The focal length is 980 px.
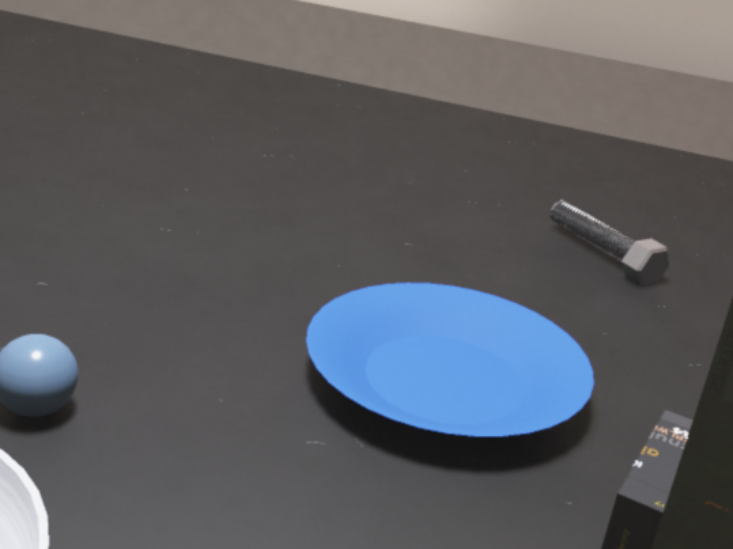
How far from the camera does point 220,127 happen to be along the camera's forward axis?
0.966 meters

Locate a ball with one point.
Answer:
(34,375)

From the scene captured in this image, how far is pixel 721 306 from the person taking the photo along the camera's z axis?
73.5 cm

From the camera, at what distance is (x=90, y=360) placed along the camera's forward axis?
567 millimetres

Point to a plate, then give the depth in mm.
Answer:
[449,359], 609 mm

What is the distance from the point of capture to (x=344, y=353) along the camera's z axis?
58.8 cm

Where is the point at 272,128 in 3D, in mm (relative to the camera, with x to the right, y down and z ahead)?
(-94, -147, 981)

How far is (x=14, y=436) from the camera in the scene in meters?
0.497

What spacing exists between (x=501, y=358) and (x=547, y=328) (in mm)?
36

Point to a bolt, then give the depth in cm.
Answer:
[630,254], 74.6 cm

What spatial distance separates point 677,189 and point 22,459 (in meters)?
0.699

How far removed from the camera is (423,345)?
62.1cm

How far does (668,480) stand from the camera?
0.449 meters

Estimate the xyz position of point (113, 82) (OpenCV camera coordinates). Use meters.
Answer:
(-0.274, -0.208, 1.056)

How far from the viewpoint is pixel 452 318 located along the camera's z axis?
0.643 metres

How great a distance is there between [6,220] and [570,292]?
1.379 feet
